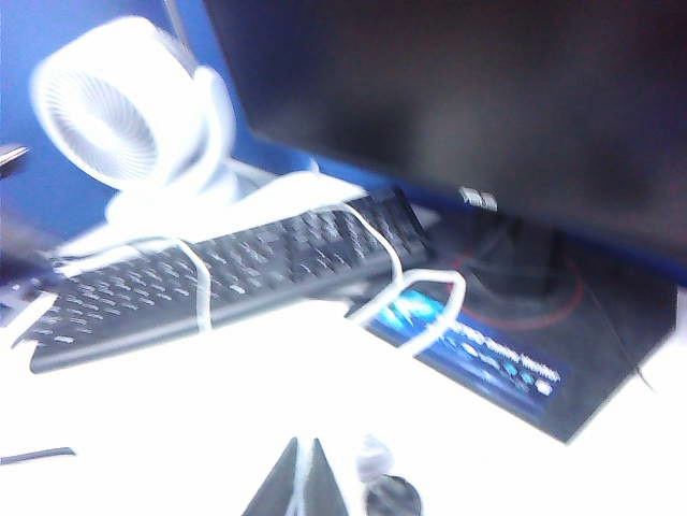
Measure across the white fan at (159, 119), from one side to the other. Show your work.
Actual size ≈ 23.4 cm
Edge pixels: (86, 171), (220, 78)
Size in the image = √((220 - 86)² + (171 - 78)²) = 163 px
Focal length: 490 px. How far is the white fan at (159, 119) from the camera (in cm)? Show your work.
Depth = focal length × actual size / size in the image = 490 × 23.4 / 163 = 70.3 cm
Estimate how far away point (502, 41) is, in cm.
28.6
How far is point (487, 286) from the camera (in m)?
0.472
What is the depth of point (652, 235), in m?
0.294
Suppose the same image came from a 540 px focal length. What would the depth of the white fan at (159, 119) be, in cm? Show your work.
Depth = focal length × actual size / size in the image = 540 × 23.4 / 163 = 77.5 cm
